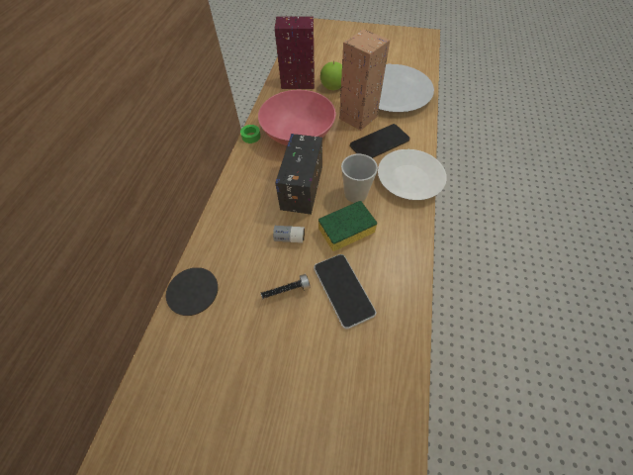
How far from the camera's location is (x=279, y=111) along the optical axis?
88.4 centimetres

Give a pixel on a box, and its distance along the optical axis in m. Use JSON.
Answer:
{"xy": [295, 51], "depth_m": 0.882}

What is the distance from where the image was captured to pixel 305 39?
85.3 cm

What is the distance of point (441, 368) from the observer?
1199mm

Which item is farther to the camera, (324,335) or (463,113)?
(463,113)

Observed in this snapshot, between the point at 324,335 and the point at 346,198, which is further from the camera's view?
the point at 346,198

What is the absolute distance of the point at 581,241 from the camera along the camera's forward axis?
146.7 cm

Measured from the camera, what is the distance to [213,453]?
50.4 centimetres

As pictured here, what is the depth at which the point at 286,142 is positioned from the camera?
790mm

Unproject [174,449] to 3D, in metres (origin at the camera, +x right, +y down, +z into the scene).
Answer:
(-0.216, 0.323, 0.507)

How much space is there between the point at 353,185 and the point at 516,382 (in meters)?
1.003

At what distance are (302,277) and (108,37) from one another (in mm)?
776

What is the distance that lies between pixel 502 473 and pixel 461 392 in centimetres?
24.3

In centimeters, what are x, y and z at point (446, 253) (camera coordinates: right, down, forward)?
(56.5, 7.1, 144.6)

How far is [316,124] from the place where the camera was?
0.883 m

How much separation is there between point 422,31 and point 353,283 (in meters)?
0.978

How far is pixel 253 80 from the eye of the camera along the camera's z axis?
83.83 inches

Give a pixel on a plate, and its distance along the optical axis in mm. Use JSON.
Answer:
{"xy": [411, 174], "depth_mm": 787}

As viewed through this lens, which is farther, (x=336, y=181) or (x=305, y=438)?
(x=336, y=181)
